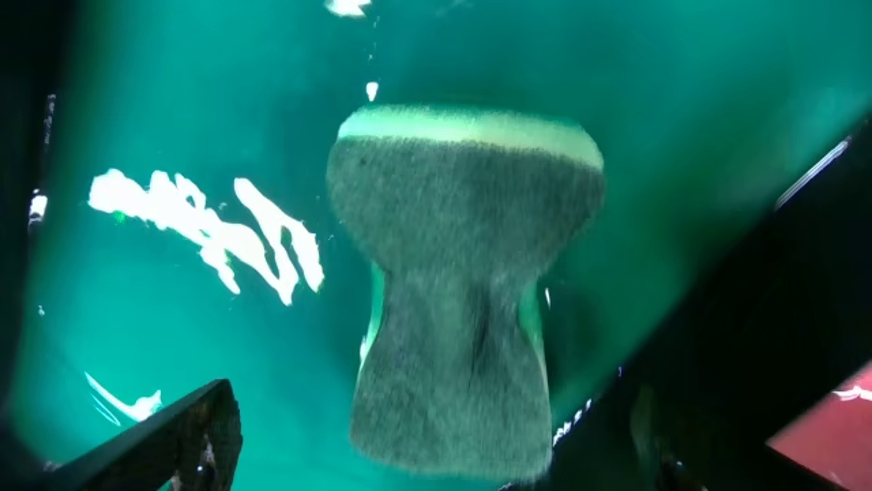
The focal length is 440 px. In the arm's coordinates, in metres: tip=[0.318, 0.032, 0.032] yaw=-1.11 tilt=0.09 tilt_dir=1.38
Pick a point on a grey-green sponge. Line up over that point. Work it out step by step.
Grey-green sponge: at (463, 287)
Spot straight below the gripper: (436, 374)
Offset right in the image ≈ 0.005 m
Offset up in the image ≈ 0.023 m
Image right, in the arm's axes = (cos(yaw), sin(yaw)) = (cos(-1.11), sin(-1.11)) = (0.445, -0.896)
Image up, in the arm's axes = (-sin(yaw), cos(yaw)) = (0.896, 0.445)
Move = offset right * image right + offset up * image up = 0.005 * (0.445, -0.896) + 0.023 * (0.896, 0.445) = (0.023, 0.006) m
Goal = tip + move = (0.318, 0.032) + (0.023, 0.006) = (0.341, 0.038) m
Length of the move = sqrt(0.023^2 + 0.006^2) = 0.024 m
Lined up before moving (within 0.02 m)? 0.024 >= 0.02, so no
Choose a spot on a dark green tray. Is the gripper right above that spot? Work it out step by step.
Dark green tray: at (164, 328)
Spot straight below the gripper: (436, 374)
Offset right in the image ≈ -0.090 m
Offset up in the image ≈ -0.011 m (measured parallel to the ground, though from here the point appears above the landing spot)
Image right, in the arm's axes = (cos(yaw), sin(yaw)) = (cos(-1.11), sin(-1.11)) = (0.445, -0.896)
Image up, in the arm's axes = (-sin(yaw), cos(yaw)) = (0.896, 0.445)
Move = offset right * image right + offset up * image up = -0.090 * (0.445, -0.896) + (-0.011) * (0.896, 0.445) = (-0.050, 0.076) m
Goal = tip + move = (0.318, 0.032) + (-0.050, 0.076) = (0.268, 0.108) m
Length of the move = sqrt((-0.050)^2 + 0.076^2) = 0.091 m
Lined up (within 0.02 m)? 0.091 >= 0.02, so no
